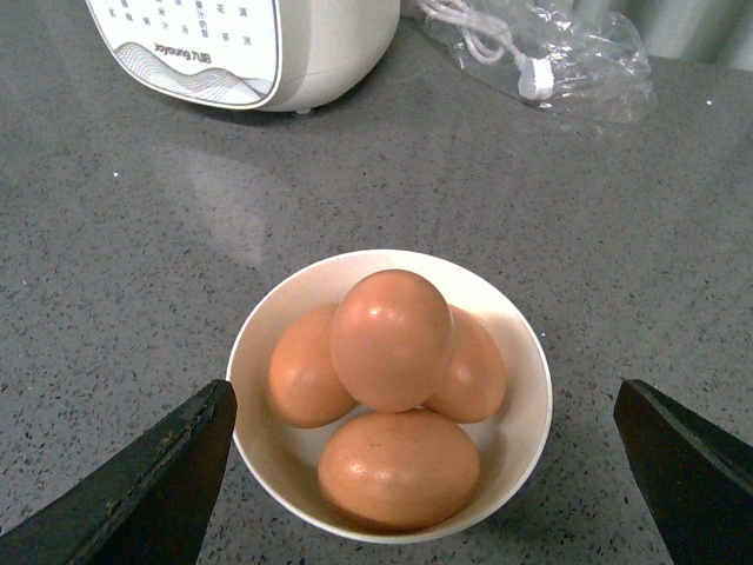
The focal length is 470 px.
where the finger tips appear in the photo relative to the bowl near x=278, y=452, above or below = above
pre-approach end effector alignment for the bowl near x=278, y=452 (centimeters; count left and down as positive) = +4.4, +6.6
